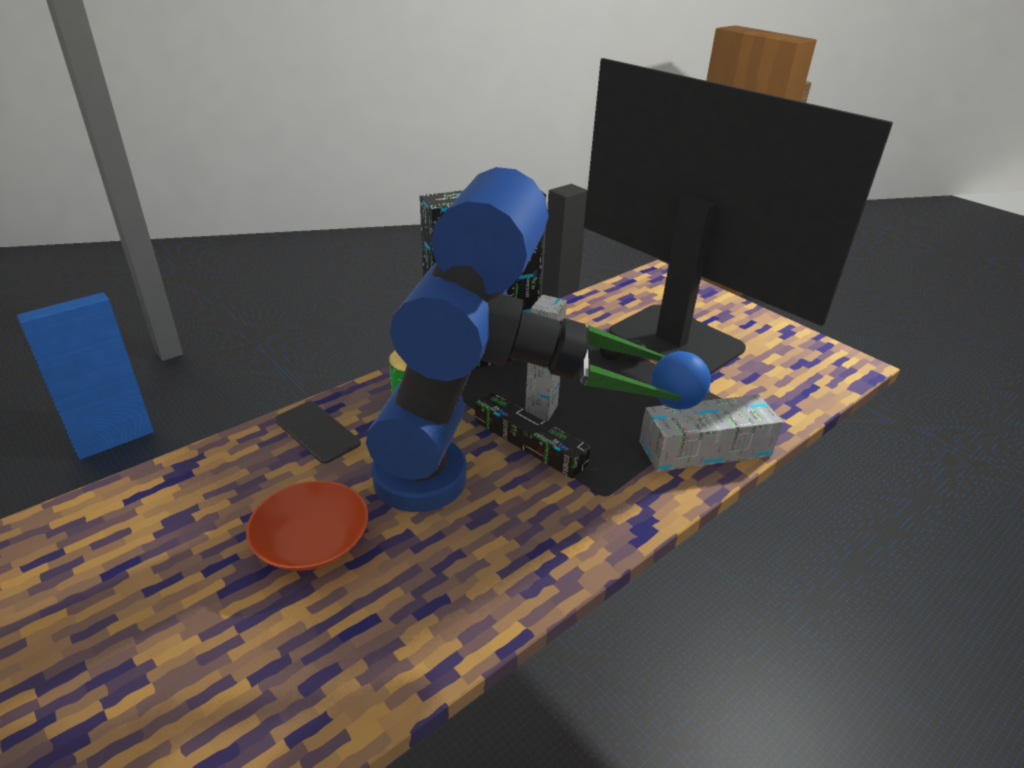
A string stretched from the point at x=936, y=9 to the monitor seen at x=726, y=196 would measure 379.0 centimetres.
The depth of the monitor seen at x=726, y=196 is 113.3 centimetres.
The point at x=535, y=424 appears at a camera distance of 104.2 centimetres.
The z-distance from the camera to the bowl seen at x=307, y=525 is 91.2 centimetres.
